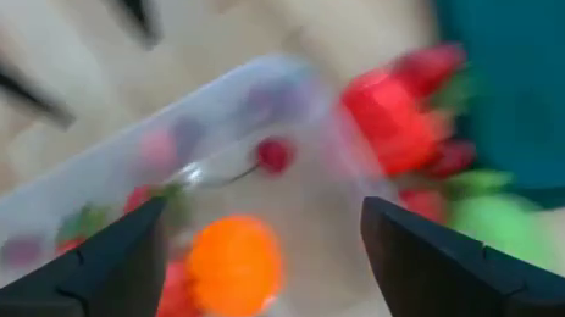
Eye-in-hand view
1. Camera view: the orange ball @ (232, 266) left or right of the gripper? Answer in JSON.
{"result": "left"}
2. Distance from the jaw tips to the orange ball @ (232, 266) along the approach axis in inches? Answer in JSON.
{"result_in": 2.5}
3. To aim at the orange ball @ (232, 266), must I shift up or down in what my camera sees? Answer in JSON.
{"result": "down"}
